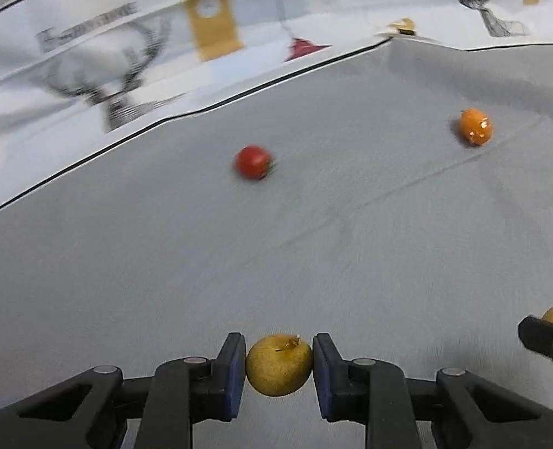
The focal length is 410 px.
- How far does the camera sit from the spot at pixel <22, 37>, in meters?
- around 0.391 m
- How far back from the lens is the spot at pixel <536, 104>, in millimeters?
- around 411 mm
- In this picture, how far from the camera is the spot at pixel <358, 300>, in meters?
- around 0.294 m
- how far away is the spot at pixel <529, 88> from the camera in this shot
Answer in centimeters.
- around 41.1 cm
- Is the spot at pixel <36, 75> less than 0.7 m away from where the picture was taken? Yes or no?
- yes
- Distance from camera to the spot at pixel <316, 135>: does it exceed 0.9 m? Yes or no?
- no
